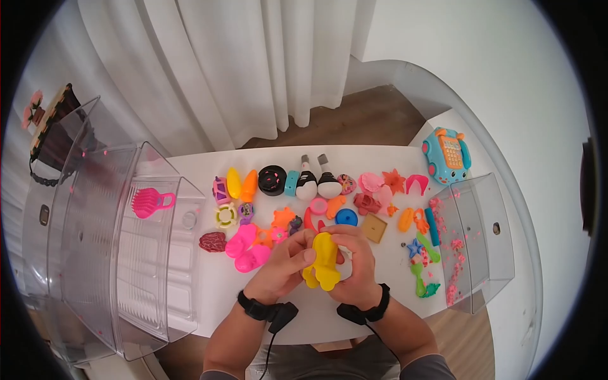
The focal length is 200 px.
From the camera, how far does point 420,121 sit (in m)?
1.375

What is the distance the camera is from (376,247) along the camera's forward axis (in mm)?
393

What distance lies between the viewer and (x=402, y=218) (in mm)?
407

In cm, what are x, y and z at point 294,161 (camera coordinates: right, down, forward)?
(-1.1, -6.1, 46.5)

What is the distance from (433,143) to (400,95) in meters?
1.316

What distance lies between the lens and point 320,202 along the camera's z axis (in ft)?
1.388

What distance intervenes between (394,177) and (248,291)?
1.380 ft

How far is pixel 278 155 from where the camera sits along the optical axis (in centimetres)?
48.6

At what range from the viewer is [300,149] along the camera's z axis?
1.648 ft

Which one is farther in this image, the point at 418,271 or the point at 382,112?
the point at 382,112

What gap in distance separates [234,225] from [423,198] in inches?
18.88

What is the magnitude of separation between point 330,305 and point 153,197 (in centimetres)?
39.7

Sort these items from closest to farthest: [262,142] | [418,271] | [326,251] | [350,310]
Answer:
[326,251], [350,310], [418,271], [262,142]

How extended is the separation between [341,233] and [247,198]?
237mm

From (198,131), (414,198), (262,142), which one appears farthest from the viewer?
(262,142)

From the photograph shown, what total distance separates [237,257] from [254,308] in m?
0.132

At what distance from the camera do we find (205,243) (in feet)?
1.285

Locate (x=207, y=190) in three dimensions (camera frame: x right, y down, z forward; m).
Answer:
(-0.221, 0.008, 0.434)

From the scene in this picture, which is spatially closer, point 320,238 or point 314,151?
point 320,238

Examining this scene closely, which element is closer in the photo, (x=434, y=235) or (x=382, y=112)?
(x=434, y=235)

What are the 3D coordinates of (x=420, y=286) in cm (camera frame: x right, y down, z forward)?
(28.9, 23.6, 35.3)

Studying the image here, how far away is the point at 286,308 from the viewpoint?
0.966 ft

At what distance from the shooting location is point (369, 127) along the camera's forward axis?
1347 millimetres
